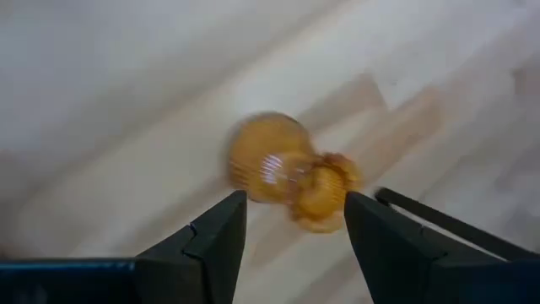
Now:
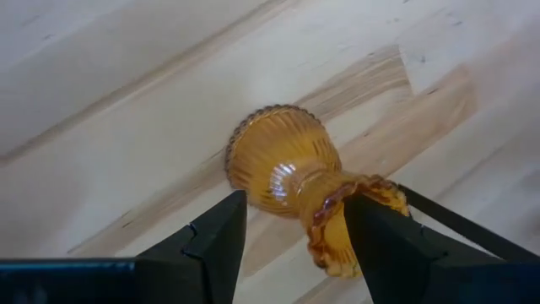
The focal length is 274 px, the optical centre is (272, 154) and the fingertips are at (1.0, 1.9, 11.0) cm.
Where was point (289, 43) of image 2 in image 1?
[282, 75]
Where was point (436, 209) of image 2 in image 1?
[424, 210]
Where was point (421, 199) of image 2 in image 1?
[407, 200]
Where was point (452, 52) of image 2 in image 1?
[418, 76]
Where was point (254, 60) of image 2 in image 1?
[254, 89]
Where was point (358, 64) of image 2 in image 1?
[339, 89]
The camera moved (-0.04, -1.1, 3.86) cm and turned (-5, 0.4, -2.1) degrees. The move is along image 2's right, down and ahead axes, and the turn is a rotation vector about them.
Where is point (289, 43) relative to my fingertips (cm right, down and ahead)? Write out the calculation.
Match in image 1: (282, 75)
Lens distortion: small
Corrected for the turn = (282, 75) rotated by (5, -0.4, 2.1) degrees = (284, 49)
Shift in y = 49 - 43 = 6 px, too small to triangulate
Estimated depth: about 16.0 cm
Right of the camera = (x - centre x) * depth / focal length = (289 - 272) * 16.0 / 274 = 1.0 cm
Down from the camera = (y - centre y) * depth / focal length = (43 - 154) * 16.0 / 274 = -6.5 cm
From the fingertips = (right, down, depth) - fingertips = (1.0, -6.5, 16.0) - (1.0, 1.9, 11.0) = (0.0, -8.4, 5.0) cm
Between the fingers? no
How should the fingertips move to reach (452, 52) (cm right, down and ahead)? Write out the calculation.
Match in image 1: (418, 76)
Lens distortion: small
Corrected for the turn = (418, 76) rotated by (5, -0.4, 2.1) degrees = (423, 55)
Shift in x = 423 - 452 = -29 px
Pixels from centre = 423 - 272 = 151 px
Depth = (focal length * move right - pixels from centre * move ahead) / shift = (274 * (-0.04) - 151 * 3.86) / (-29) = (-10.96 - 582.86) / (-29) = -593.82 / (-29) = 20.5 cm
Right of the camera: about 13.7 cm
Down from the camera: about -7.7 cm
From the fingertips = (right, down, depth) - fingertips = (13.7, -7.7, 20.5) - (1.0, 1.9, 11.0) = (12.7, -9.6, 9.5) cm
Between the fingers? no
